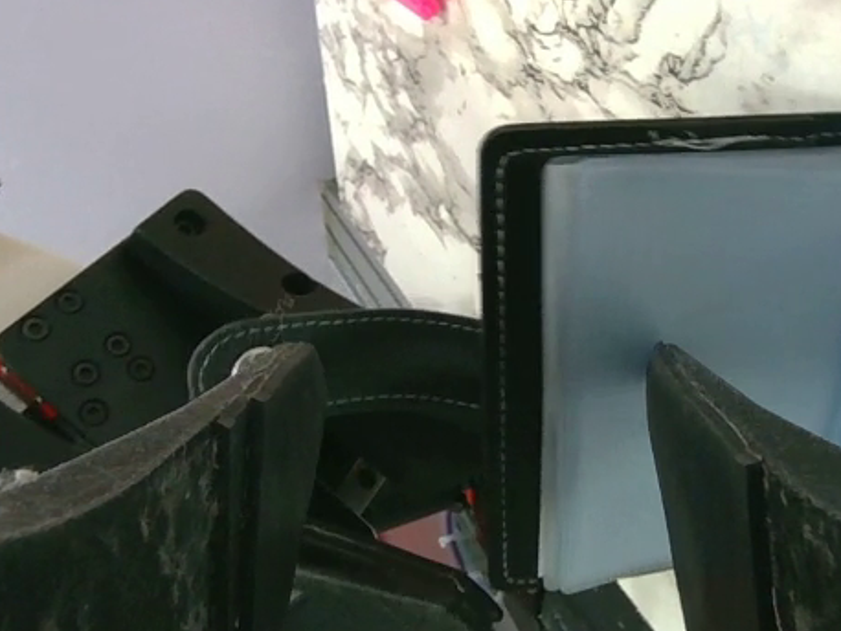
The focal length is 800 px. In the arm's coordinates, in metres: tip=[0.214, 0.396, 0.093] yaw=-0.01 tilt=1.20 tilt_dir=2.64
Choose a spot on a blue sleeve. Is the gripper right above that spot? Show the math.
Blue sleeve: pixel (755, 347)
Where the gripper would land: (486, 359)
Error right in the picture ≈ 0.020 m
Error up in the picture ≈ 0.001 m
Picture right, in the arm's axes = (cos(yaw), sin(yaw)) = (cos(-0.01), sin(-0.01)) = (1.000, -0.010)
Picture up, in the arm's axes = (-sin(yaw), cos(yaw)) = (0.010, 1.000)
Move = error right × picture right + error up × picture up = 0.020 × (1.000, -0.010) + 0.001 × (0.010, 1.000) = (0.020, 0.001) m
Goal = tip + move = (0.214, 0.396) + (0.020, 0.001) = (0.234, 0.397) m
Length of the move = √(0.020² + 0.001²) = 0.02002 m
Lined up (within 0.02 m)? 0.02002 ≥ 0.02, so no
